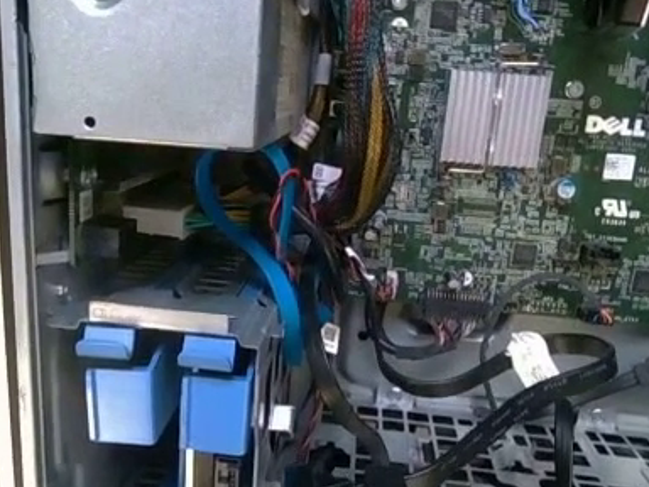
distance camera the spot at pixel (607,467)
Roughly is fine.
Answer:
0.32 m.
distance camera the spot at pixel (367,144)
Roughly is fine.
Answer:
0.24 m.
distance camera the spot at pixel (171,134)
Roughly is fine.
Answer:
0.18 m.
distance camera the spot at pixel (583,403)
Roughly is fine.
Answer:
0.34 m.
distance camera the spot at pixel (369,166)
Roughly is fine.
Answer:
0.24 m.
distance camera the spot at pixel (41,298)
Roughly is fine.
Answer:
0.20 m.
